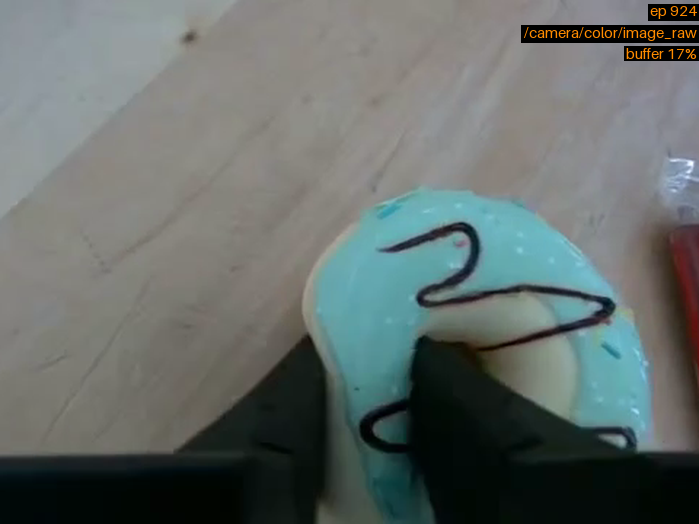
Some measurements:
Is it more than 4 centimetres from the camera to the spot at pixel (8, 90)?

Yes.

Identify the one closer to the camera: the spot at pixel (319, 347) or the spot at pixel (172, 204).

spot at pixel (319, 347)

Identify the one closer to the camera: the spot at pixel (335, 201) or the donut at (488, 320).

donut at (488, 320)

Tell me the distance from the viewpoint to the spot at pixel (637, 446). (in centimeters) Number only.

9.6

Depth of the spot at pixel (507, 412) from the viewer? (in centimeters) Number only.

6.9

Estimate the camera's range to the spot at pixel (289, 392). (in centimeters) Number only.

7.5

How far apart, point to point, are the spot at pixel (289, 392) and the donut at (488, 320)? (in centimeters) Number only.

4.1

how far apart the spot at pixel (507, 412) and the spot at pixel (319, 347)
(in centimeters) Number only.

3.2

